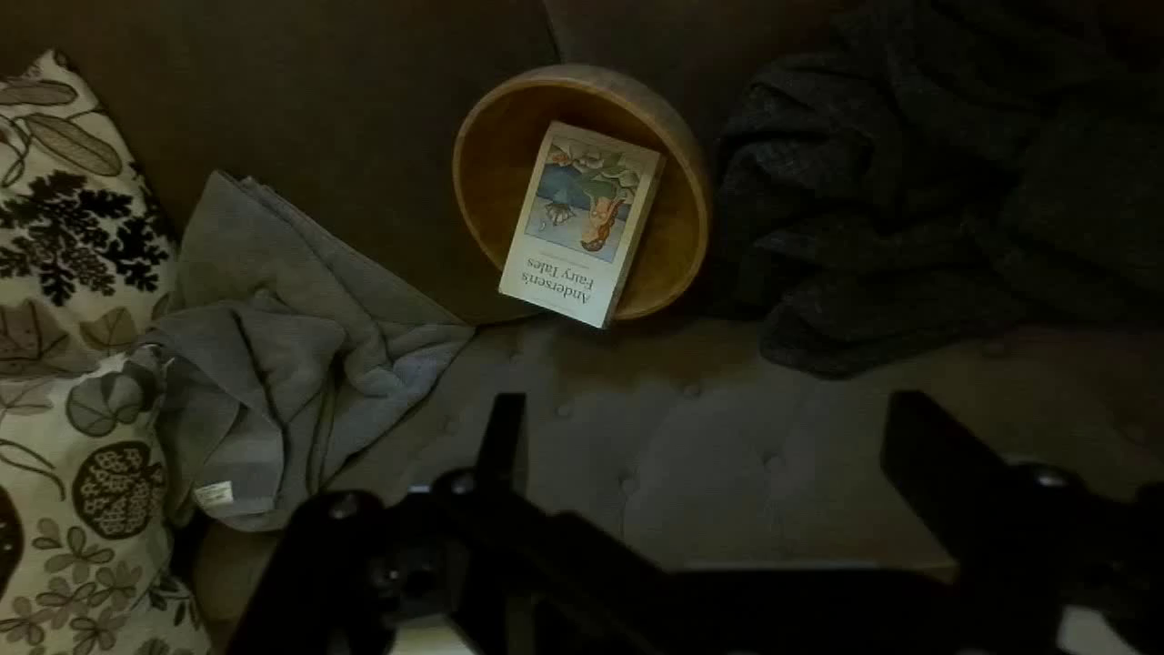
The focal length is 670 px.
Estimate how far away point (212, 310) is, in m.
0.90
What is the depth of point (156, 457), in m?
0.83
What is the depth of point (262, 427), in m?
0.88
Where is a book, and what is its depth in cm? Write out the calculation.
Pixel: (592, 189)
Opposite edges: (551, 309), (608, 136)
Size in pixels = √((608 − 551)² + (309 − 136)²) = 182 px
True size ≈ 19.0 cm
Distance = focal length × true size ÷ size in pixels = 670 × 19.0 ÷ 182 = 69.9 cm
